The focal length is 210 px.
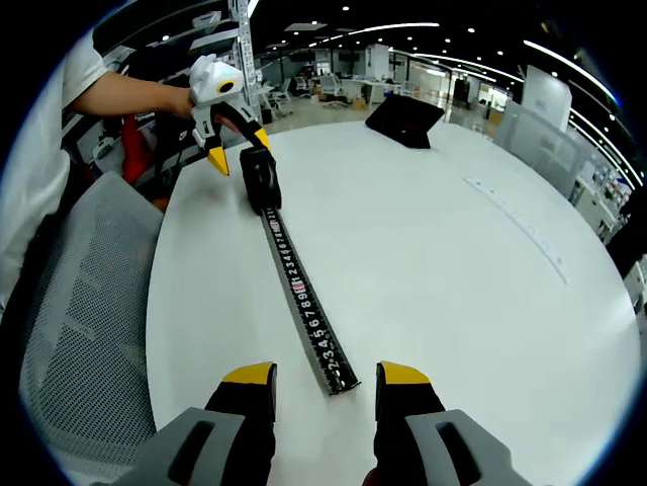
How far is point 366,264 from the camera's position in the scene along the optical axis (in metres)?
0.227

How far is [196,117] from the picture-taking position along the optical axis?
234mm

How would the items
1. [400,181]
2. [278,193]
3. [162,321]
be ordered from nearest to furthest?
[162,321]
[278,193]
[400,181]

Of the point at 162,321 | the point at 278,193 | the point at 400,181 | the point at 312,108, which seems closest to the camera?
the point at 162,321

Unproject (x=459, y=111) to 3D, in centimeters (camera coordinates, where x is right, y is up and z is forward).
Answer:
(298.6, 328.0, 327.0)

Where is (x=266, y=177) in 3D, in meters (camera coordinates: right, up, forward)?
(-0.078, 0.105, 0.259)

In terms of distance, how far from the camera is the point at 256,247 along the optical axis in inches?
9.80

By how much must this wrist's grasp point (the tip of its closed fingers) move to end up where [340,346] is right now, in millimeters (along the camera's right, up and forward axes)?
(7, -9, 35)

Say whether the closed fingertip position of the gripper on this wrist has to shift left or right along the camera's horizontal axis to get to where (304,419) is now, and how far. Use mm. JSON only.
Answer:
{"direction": "left", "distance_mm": 21}

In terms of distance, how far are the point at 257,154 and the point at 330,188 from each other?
0.125 metres

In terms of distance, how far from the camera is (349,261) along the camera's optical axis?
0.231 m

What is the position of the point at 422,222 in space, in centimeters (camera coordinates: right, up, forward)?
(13.0, 4.9, 26.9)

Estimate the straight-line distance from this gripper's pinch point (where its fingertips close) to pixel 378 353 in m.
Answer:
0.061

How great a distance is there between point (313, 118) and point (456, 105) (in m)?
3.518

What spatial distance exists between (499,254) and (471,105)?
221.97 inches

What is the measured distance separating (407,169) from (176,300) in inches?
16.91

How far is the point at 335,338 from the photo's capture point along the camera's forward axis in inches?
6.49

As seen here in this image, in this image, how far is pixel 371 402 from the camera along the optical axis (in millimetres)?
140

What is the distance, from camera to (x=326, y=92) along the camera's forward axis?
12.301 feet

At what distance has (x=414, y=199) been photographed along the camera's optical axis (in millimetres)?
301

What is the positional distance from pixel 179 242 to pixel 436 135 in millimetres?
727

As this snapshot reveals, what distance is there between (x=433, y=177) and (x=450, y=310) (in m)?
0.272

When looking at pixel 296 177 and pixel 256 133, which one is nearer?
pixel 256 133

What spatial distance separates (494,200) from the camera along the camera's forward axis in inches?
12.20

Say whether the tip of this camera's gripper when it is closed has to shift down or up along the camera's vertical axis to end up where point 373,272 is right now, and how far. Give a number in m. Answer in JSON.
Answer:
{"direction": "up", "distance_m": 0.046}

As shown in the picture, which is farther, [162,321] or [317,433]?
[162,321]

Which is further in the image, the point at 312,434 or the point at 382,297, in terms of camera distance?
the point at 382,297
